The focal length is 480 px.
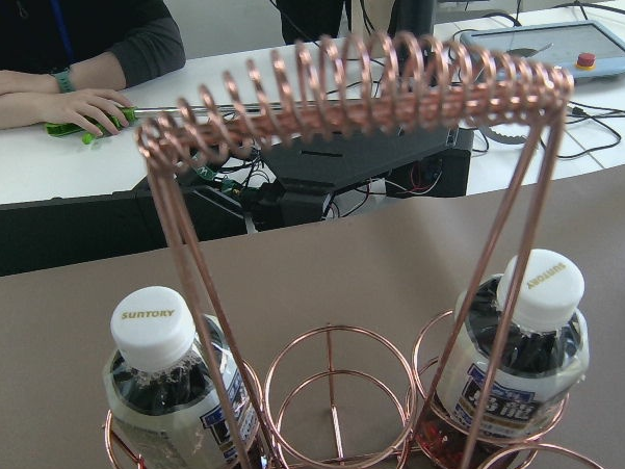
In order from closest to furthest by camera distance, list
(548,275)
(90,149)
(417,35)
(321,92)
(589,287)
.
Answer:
(321,92), (548,275), (589,287), (90,149), (417,35)

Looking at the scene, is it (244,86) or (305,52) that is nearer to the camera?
(305,52)

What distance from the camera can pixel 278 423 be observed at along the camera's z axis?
33.6cm

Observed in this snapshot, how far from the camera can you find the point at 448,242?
0.502m

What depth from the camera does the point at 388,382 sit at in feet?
1.298

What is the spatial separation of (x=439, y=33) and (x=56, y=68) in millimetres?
817

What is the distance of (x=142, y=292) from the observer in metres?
0.196

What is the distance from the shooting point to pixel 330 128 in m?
0.100

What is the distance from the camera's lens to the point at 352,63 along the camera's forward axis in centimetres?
101.2

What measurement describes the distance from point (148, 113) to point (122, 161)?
4.80 inches

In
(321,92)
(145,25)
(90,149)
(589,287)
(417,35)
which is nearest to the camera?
(321,92)

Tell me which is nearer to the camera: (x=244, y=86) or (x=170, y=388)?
(x=170, y=388)

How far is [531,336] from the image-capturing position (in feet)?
0.672

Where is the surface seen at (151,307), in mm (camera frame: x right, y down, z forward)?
(-64, 29, 191)

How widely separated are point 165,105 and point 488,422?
86.0cm

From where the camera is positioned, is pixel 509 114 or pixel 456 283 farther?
pixel 456 283

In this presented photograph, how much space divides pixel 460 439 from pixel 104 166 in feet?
2.344

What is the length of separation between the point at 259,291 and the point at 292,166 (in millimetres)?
172

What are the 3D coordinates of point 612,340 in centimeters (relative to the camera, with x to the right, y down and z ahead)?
(25.6, 9.1, 41.2)

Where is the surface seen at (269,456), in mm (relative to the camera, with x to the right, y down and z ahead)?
(-28, 146, 319)

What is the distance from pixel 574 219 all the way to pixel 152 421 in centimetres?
47.7

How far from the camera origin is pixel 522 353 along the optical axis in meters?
0.207

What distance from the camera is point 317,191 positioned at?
0.542 metres
